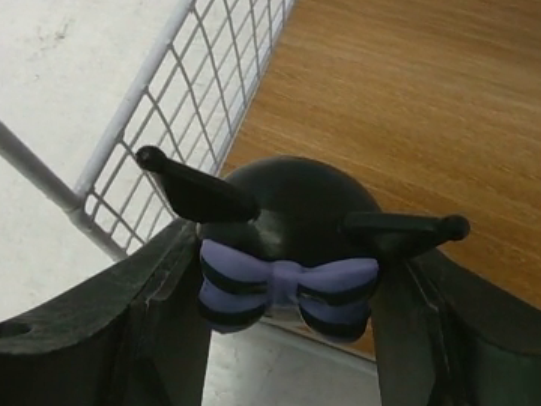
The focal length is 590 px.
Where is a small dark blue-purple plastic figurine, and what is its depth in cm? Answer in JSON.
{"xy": [301, 242], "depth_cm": 10.6}
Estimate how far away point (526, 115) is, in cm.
20.2
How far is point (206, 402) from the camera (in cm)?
17.5
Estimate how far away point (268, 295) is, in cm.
10.7
